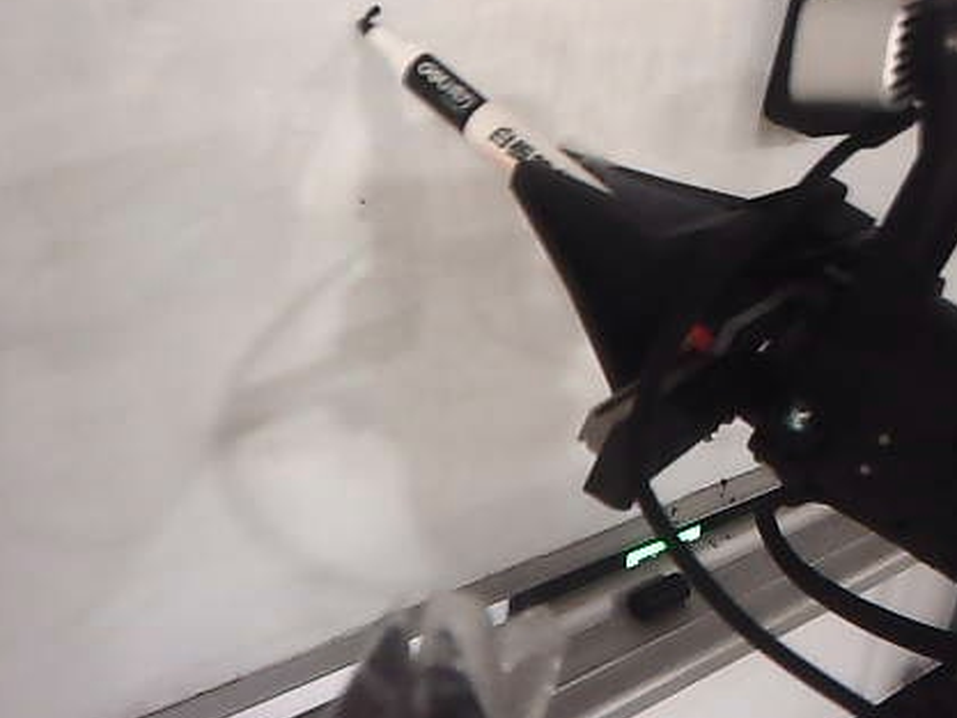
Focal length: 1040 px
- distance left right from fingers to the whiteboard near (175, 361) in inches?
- For the fingers to line up with the whiteboard, the hand should shift 4.2 inches left.
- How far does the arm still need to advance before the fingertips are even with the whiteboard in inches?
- The fingertips would draw even with the whiteboard after a forward move of 8.8 inches.
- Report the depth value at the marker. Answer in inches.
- From where the picture was taken, the marker is about 12.1 inches away.
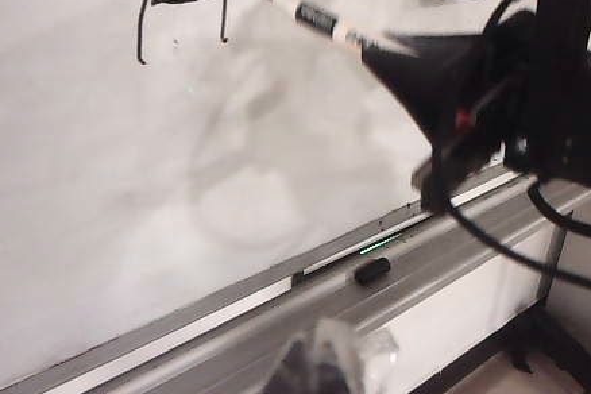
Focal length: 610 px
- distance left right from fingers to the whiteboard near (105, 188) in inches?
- For the fingers to line up with the whiteboard, the hand should shift 5.8 inches left.
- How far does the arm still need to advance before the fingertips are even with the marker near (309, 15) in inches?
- The fingertips would draw even with the marker near (309, 15) after a forward move of 10.8 inches.
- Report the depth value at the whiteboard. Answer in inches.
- From where the picture was taken, the whiteboard is about 14.2 inches away.
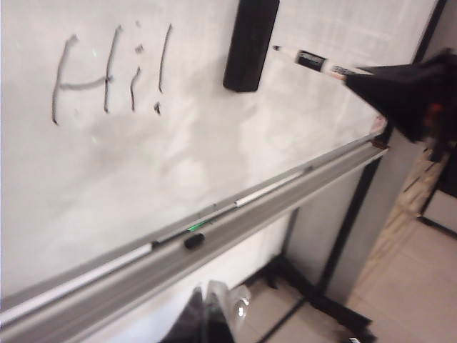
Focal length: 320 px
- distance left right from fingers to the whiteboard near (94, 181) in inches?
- For the fingers to line up with the whiteboard near (94, 181), the hand should shift 6.0 inches left.
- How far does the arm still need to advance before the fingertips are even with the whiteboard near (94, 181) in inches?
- The fingertips would draw even with the whiteboard near (94, 181) after a forward move of 9.9 inches.
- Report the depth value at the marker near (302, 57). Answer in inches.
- From where the picture was taken, the marker near (302, 57) is about 12.6 inches away.
